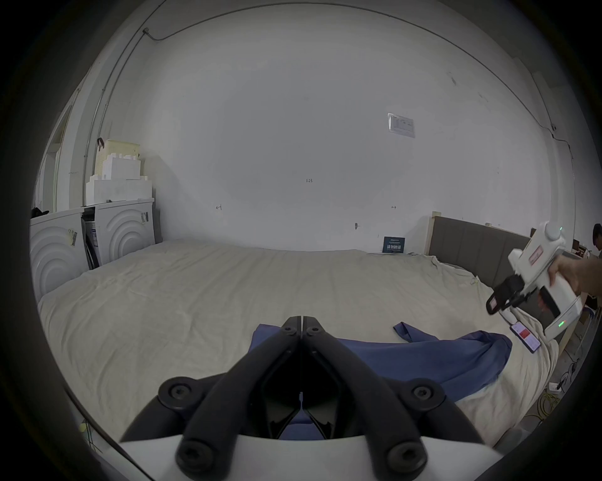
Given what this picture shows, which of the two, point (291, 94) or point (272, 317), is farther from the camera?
point (291, 94)

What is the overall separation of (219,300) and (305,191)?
0.866m

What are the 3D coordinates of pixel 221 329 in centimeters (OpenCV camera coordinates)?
(-20.2, 22.5, 38.6)

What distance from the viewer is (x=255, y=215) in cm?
119.0

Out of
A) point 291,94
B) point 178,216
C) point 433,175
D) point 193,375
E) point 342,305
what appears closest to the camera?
point 193,375

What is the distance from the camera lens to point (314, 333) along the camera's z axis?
0.087m

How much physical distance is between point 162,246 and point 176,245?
9.8 cm

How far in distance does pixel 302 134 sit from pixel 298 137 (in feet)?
0.107

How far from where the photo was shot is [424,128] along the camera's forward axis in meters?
0.981

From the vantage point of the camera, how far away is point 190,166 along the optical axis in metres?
1.122

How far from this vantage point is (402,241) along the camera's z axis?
46.61 inches

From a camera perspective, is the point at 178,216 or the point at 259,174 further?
the point at 178,216

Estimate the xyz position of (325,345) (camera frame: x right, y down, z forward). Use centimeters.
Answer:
(1.2, 5.1, 7.7)

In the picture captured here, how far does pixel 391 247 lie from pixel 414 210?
0.335 metres

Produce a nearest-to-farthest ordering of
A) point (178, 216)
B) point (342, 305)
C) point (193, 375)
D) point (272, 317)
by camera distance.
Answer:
1. point (193, 375)
2. point (272, 317)
3. point (342, 305)
4. point (178, 216)

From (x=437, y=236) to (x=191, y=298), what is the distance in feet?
4.592

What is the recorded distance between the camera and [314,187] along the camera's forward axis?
1134mm

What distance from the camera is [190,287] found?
551 millimetres

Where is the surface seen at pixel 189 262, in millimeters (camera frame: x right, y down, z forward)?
(-562, 109, 779)

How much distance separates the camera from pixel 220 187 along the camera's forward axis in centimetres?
115.4

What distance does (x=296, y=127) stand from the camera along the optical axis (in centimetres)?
104.6

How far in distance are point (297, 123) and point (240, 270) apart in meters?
1.001
